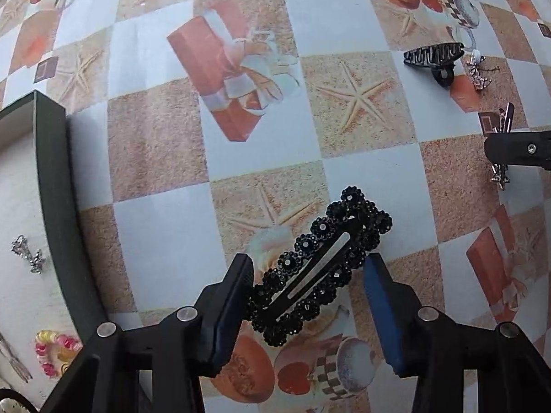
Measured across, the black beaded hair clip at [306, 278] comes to 2.7 cm.
